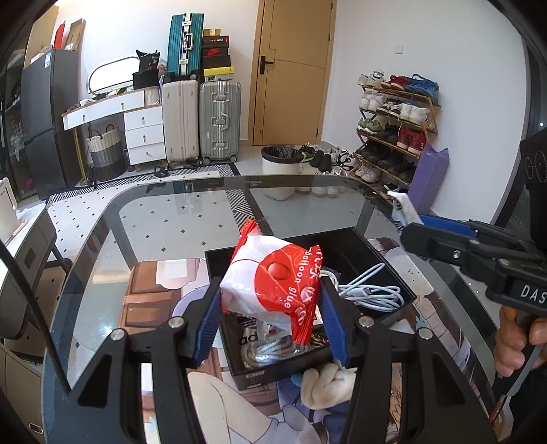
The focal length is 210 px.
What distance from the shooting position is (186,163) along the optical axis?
1.678m

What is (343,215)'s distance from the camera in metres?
0.428

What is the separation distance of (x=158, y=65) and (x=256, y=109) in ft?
3.836

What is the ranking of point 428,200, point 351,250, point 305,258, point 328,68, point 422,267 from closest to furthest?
point 305,258, point 351,250, point 422,267, point 428,200, point 328,68

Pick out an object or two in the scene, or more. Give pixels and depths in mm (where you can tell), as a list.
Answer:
- shoe rack [397,126]: 1306 mm
- white plush toy [325,382]: 134 mm
- black box [369,246]: 221 mm
- white cable [372,293]
- bin [281,170]
- printed mat [149,296]: 217 mm

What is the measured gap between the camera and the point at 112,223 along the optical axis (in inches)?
12.91

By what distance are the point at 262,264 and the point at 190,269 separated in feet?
0.608

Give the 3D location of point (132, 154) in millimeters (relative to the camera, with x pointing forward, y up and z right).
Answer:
(1438, 626, -1211)

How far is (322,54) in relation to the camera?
1.797 metres

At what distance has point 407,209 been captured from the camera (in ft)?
0.370

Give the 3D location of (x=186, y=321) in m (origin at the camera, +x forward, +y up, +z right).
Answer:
(0.075, -0.039, -0.035)

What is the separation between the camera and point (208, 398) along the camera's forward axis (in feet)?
0.449

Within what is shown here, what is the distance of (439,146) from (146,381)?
5.931ft

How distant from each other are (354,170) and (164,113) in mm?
1754

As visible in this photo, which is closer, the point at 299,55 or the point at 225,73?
the point at 225,73

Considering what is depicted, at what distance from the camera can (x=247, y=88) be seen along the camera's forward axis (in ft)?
6.091

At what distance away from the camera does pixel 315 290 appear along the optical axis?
0.103 m

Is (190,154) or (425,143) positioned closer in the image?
(425,143)
